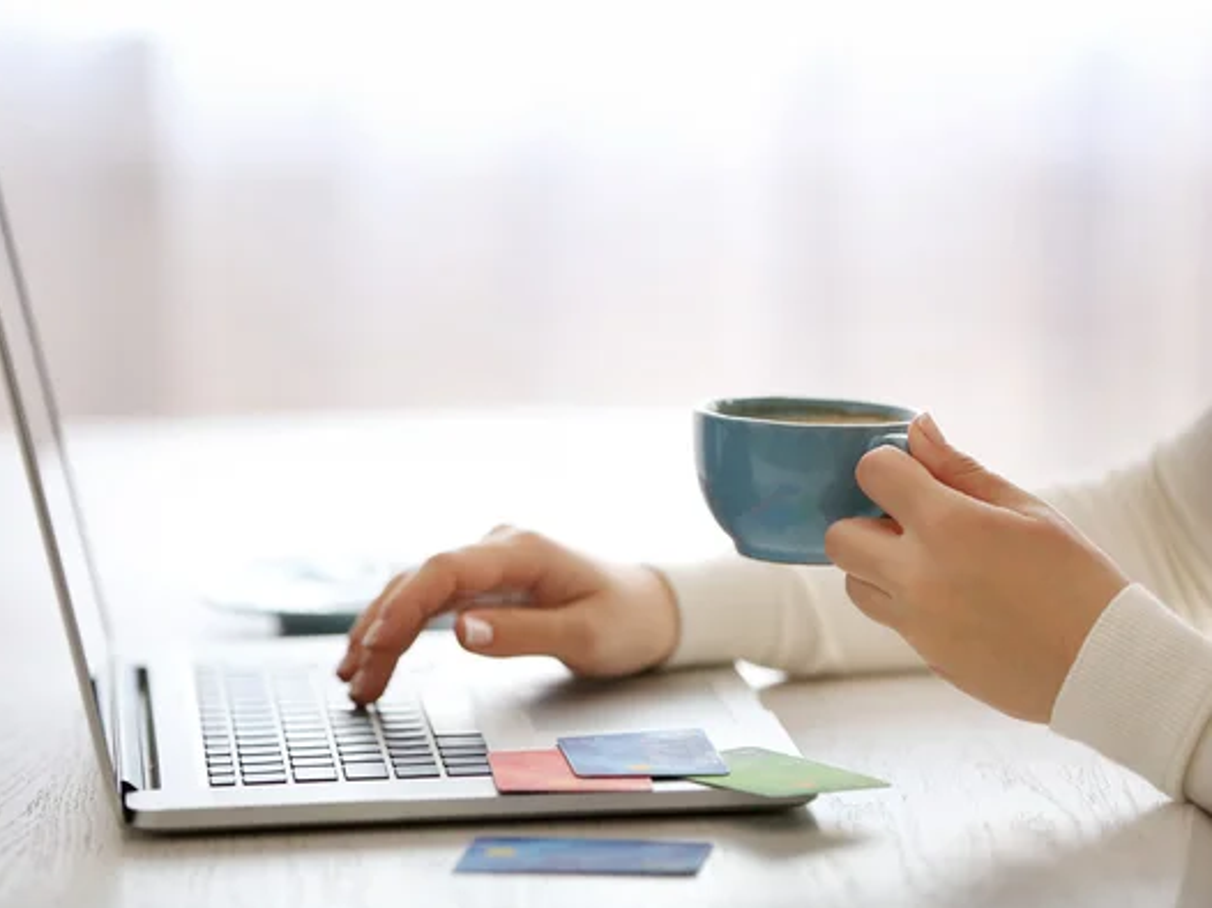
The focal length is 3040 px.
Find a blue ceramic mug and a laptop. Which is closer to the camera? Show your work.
Blue ceramic mug: at (789, 468), depth ≈ 107.0 cm
Laptop: at (291, 690), depth ≈ 119.6 cm
Compare the depths: 107.0 < 119.6
Closer to the camera: blue ceramic mug
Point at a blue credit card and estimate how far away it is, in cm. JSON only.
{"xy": [584, 856], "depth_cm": 99.1}
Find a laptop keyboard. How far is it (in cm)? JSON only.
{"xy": [319, 734], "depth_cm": 112.0}
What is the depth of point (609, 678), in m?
1.220
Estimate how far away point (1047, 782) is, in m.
1.083
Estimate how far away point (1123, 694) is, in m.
1.038
